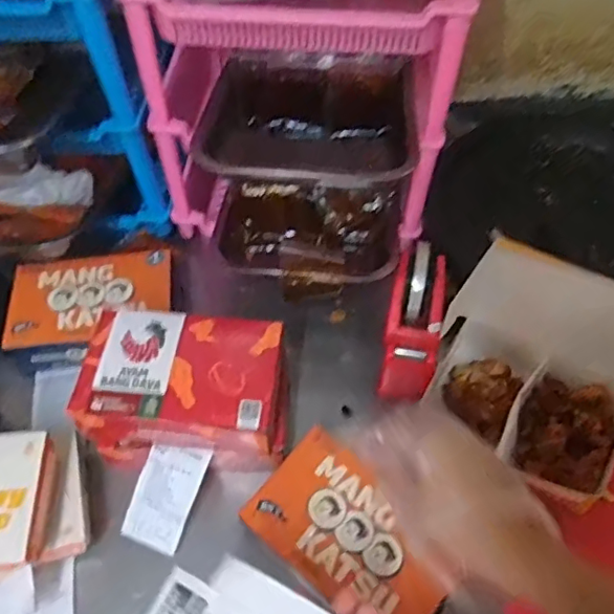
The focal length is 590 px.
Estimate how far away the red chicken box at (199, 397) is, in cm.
55.3
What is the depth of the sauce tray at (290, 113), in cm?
64.7
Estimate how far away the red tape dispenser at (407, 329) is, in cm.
62.6
